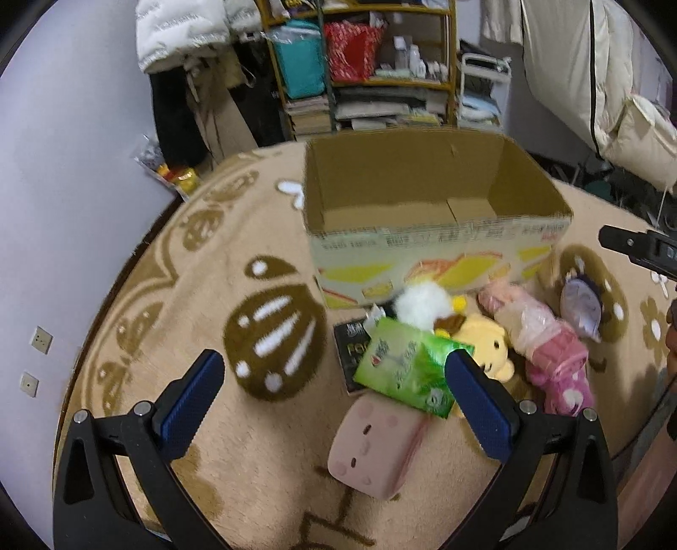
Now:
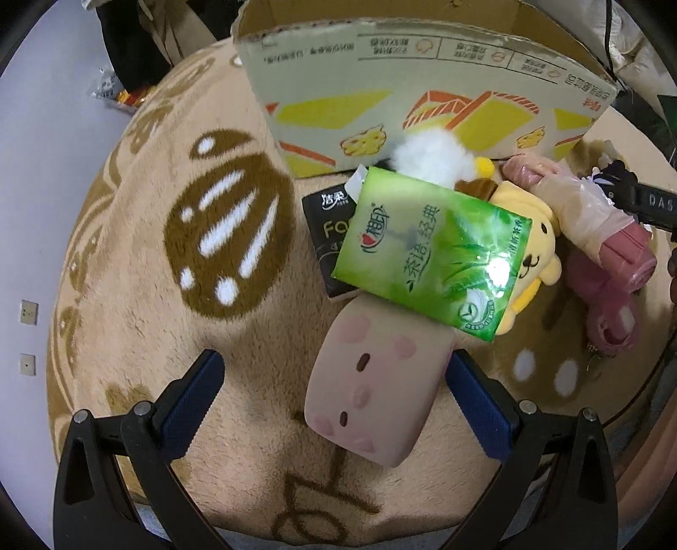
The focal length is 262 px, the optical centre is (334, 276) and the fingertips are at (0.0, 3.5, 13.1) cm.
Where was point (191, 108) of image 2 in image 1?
[244, 226]
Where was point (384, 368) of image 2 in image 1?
[379, 432]
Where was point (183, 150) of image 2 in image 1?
[238, 265]
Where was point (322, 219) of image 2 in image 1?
[346, 341]
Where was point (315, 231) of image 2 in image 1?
[341, 349]
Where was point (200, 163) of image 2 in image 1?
[255, 282]
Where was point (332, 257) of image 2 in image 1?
[353, 368]
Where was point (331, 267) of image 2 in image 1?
[351, 374]
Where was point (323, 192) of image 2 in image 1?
[349, 323]
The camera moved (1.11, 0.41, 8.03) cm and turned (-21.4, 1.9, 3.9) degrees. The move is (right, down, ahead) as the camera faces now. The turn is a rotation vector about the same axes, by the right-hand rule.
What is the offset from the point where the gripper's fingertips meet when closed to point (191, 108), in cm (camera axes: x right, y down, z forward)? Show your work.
Same point in image 1: (244, 226)
Lens distortion: too large to triangulate
Depth by eye ≈ 20.2 cm
Right of the camera ≈ -15.1 cm
Down from the camera ≈ -17.7 cm
Offset = (right, down, depth) - fingertips = (-15.1, -17.7, 20.2) - (0.0, 3.5, 13.1) = (-15.1, -21.2, 7.1) cm
Between the fingers? no
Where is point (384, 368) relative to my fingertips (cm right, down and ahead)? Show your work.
Same point in image 1: (379, 432)
Lens distortion: too large to triangulate
Depth by eye ≈ 9.0 cm
Right of the camera ≈ 1.8 cm
Down from the camera ≈ 3.4 cm
Offset = (right, down, depth) - fingertips = (1.8, 3.4, 9.0) - (0.0, 3.5, 13.1) = (1.8, -0.1, -4.1) cm
Between the fingers? maybe
